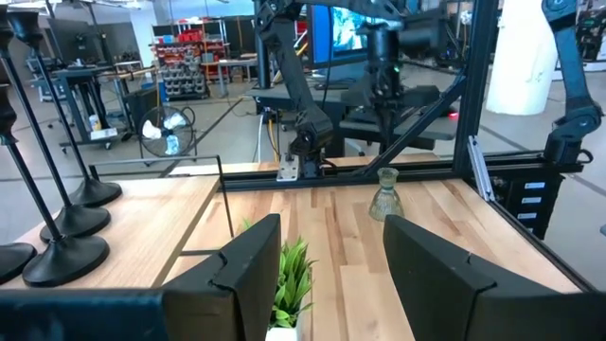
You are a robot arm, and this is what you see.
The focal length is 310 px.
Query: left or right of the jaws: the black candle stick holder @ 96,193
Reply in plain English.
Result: I'm going with left.
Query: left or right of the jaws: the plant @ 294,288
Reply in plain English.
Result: I'm going with left.
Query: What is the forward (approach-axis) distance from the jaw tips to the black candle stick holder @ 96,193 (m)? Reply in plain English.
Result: I'd say 0.277 m.
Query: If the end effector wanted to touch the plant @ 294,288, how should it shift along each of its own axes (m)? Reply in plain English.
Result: The hand-frame displacement from the fingertips to the plant @ 294,288 is 0.023 m to the left, 0.173 m down and 0.170 m forward.
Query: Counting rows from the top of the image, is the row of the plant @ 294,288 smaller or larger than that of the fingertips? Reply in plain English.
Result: The row number is larger for the plant @ 294,288.
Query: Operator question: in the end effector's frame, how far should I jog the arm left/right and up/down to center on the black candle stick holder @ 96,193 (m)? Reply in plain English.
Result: It's 0.293 m to the left and 0.110 m down.
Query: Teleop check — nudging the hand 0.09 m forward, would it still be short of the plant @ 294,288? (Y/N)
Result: Y
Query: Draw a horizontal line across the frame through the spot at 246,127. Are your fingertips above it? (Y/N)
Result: N.
